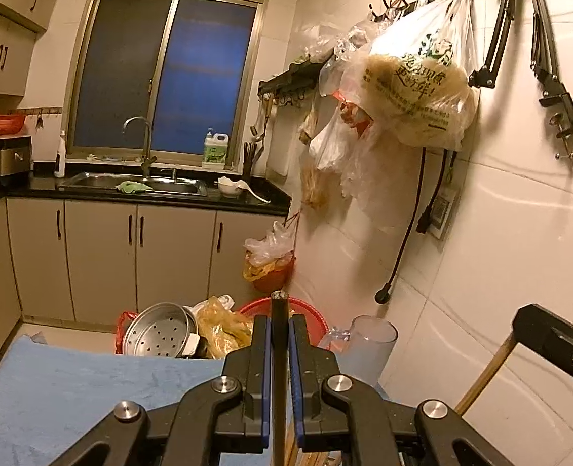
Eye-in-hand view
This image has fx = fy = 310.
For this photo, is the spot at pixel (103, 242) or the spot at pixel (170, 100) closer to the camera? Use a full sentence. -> Checking the spot at pixel (103, 242) against the spot at pixel (170, 100), the one with less depth is the spot at pixel (103, 242).
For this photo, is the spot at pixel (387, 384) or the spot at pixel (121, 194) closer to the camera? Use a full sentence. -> Checking the spot at pixel (387, 384) against the spot at pixel (121, 194), the one with less depth is the spot at pixel (387, 384).
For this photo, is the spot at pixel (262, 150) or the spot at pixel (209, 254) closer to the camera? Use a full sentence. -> Checking the spot at pixel (262, 150) against the spot at pixel (209, 254), the one with less depth is the spot at pixel (209, 254).
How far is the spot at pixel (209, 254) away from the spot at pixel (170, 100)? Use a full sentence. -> Going straight from the spot at pixel (209, 254) to the spot at pixel (170, 100) covers 1.03 m.
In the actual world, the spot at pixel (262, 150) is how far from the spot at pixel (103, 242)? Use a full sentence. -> The actual distance between the spot at pixel (262, 150) and the spot at pixel (103, 242) is close to 1.01 m.
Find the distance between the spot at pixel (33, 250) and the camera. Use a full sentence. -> The camera sees the spot at pixel (33, 250) at a depth of 1.15 m.
